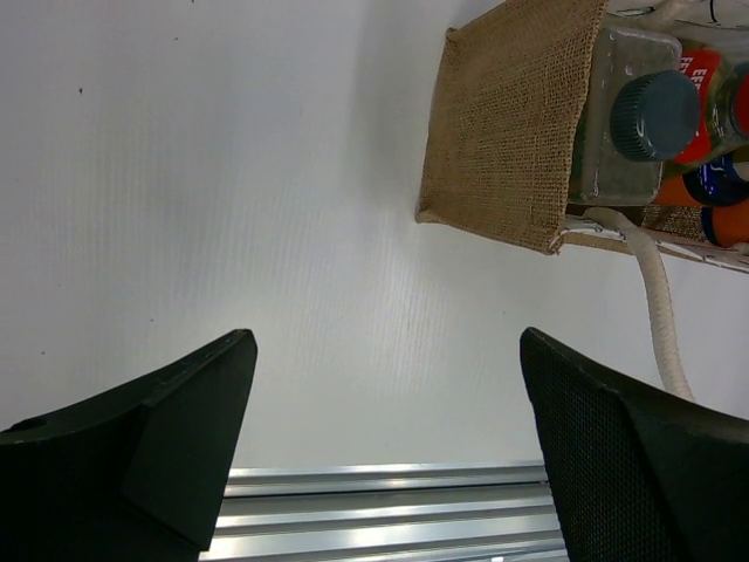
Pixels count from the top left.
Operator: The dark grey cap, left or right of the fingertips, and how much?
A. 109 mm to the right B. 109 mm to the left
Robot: A.
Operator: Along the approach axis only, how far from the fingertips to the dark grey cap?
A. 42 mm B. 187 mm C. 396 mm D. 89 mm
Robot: D.
